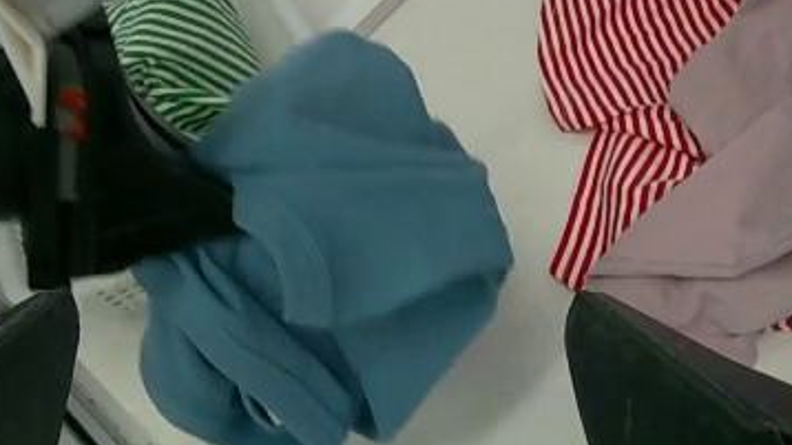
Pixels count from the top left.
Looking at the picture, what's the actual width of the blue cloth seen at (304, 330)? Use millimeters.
122 millimeters

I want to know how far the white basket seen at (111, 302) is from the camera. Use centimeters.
59.2 centimeters

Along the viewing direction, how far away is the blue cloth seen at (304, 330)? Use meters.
0.383 meters

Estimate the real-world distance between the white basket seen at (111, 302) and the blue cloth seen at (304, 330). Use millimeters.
250 millimeters

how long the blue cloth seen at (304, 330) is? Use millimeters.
186 millimeters

